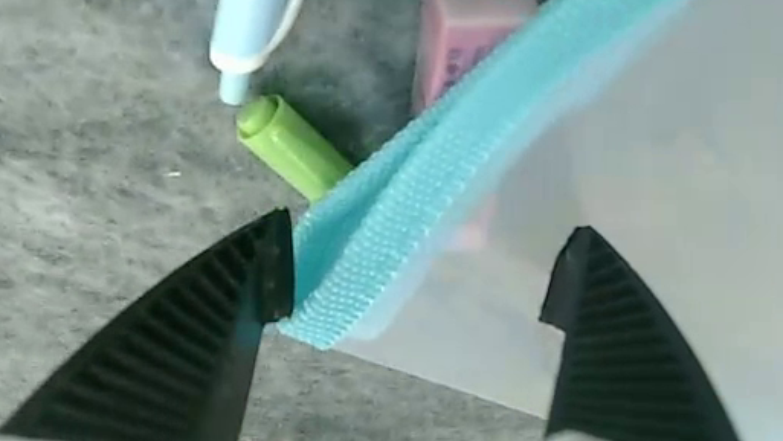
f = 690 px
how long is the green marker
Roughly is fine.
23 millimeters
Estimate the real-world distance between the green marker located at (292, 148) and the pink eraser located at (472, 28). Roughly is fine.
41 millimeters
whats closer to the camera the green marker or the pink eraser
the pink eraser
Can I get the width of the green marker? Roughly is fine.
11 millimeters
